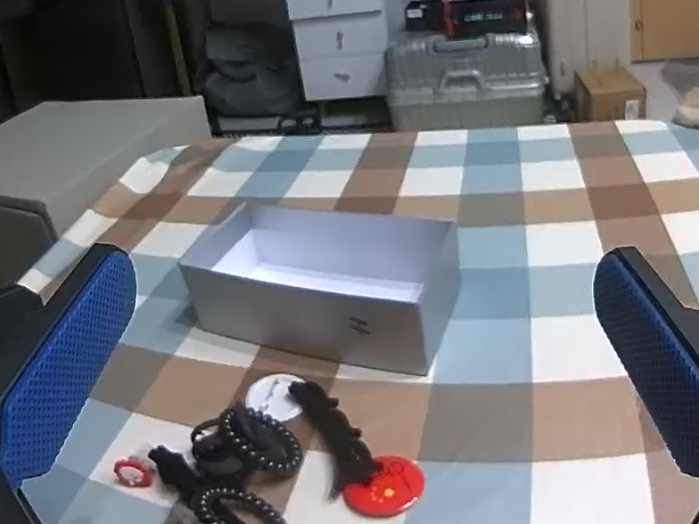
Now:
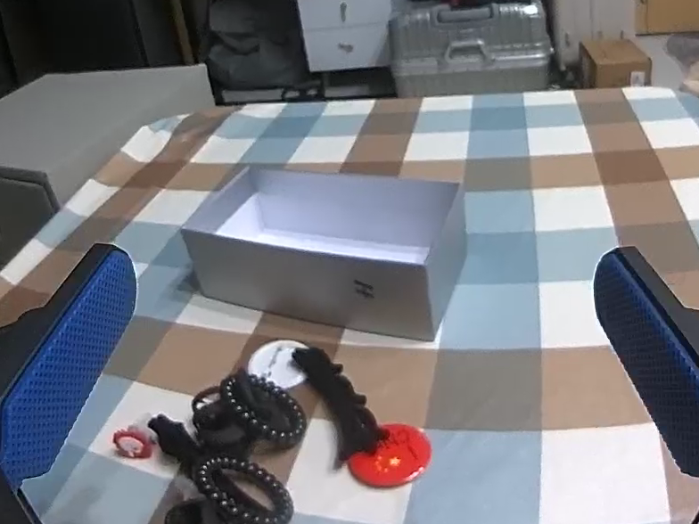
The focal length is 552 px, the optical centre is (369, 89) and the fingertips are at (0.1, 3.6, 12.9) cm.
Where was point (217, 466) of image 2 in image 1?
[216, 496]
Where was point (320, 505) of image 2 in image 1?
out of view
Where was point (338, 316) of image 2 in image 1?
[333, 351]
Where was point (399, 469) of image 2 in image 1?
[393, 499]
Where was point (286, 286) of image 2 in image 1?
[283, 321]
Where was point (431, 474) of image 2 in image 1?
[425, 504]
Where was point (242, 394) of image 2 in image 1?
[240, 426]
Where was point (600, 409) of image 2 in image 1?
[590, 440]
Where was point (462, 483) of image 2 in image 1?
[454, 511]
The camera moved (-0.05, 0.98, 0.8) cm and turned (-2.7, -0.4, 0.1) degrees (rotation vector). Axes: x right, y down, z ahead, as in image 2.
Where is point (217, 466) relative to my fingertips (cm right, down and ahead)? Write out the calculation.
Same point in image 1: (216, 496)
Lens distortion: too large to triangulate
Depth ≈ 21.6 cm
Right of the camera ≈ -7.4 cm
Down from the camera ≈ 18.4 cm
Offset = (right, down, depth) - fingertips = (-7.4, 18.4, 21.6) - (0.1, 3.6, 12.9) = (-7.5, 14.8, 8.7) cm
Between the fingers? no
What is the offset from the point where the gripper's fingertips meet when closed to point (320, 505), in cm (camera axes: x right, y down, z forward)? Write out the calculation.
Same point in image 1: out of view, so can't triangulate
Depth ≈ 21.5 cm
Right of the camera ≈ -2.4 cm
Down from the camera ≈ 20.6 cm
Offset = (right, down, depth) - fingertips = (-2.4, 20.6, 21.5) - (0.1, 3.6, 12.9) = (-2.5, 17.0, 8.6) cm
Between the fingers? no
